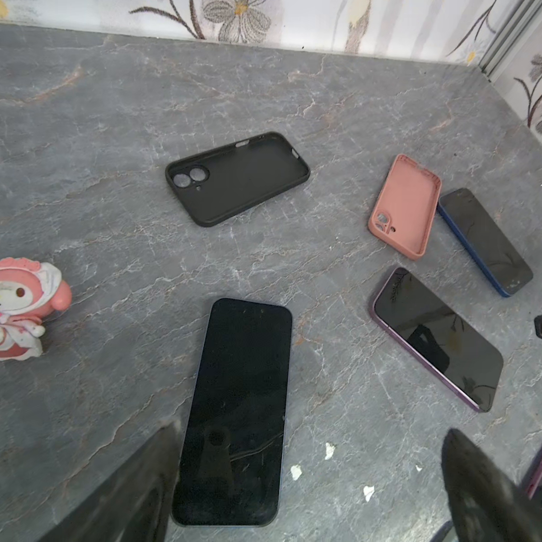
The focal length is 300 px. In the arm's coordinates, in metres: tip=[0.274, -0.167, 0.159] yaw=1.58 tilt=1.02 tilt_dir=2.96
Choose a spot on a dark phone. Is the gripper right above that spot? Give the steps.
Dark phone: at (226, 492)
Where the gripper would land: (249, 449)
Gap right in the picture ≈ -0.013 m
Gap up in the picture ≈ -0.023 m
Picture right, in the arm's axes = (cos(yaw), sin(yaw)) = (cos(1.58), sin(1.58)) = (-0.009, 1.000)
Picture up, in the arm's axes = (-sin(yaw), cos(yaw)) = (-1.000, -0.009)
Move = gap right * picture right + gap up * picture up = -0.013 * (-0.009, 1.000) + (-0.023) * (-1.000, -0.009) = (0.023, -0.013) m
New position = tip + move = (0.274, -0.167) + (0.023, -0.013) = (0.297, -0.180) m
Distance to move = sqrt(0.023^2 + (-0.013)^2) = 0.026 m
Lined up (within 0.02 m)? 0.026 >= 0.02, so no
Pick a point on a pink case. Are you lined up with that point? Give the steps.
Pink case: at (404, 209)
Where the gripper would land: (249, 449)
Gap right in the picture ≈ 0.175 m
Gap up in the picture ≈ 0.249 m
Picture right, in the arm's axes = (cos(yaw), sin(yaw)) = (cos(1.58), sin(1.58)) = (-0.009, 1.000)
Picture up, in the arm's axes = (-sin(yaw), cos(yaw)) = (-1.000, -0.009)
Move = gap right * picture right + gap up * picture up = 0.175 * (-0.009, 1.000) + 0.249 * (-1.000, -0.009) = (-0.251, 0.173) m
New position = tip + move = (0.274, -0.167) + (-0.251, 0.173) = (0.023, 0.006) m
Distance to move = sqrt((-0.251)^2 + 0.173^2) = 0.305 m
Lined up (within 0.02 m)? 0.305 >= 0.02, so no
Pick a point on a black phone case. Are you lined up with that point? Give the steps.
Black phone case: at (254, 168)
Where the gripper would land: (249, 449)
Gap right in the picture ≈ -0.019 m
Gap up in the picture ≈ 0.259 m
Picture right, in the arm's axes = (cos(yaw), sin(yaw)) = (cos(1.58), sin(1.58)) = (-0.009, 1.000)
Picture up, in the arm's axes = (-sin(yaw), cos(yaw)) = (-1.000, -0.009)
Move = gap right * picture right + gap up * picture up = -0.019 * (-0.009, 1.000) + 0.259 * (-1.000, -0.009) = (-0.259, -0.021) m
New position = tip + move = (0.274, -0.167) + (-0.259, -0.021) = (0.015, -0.188) m
Distance to move = sqrt((-0.259)^2 + (-0.021)^2) = 0.260 m
Lined up (within 0.02 m)? 0.260 >= 0.02, so no
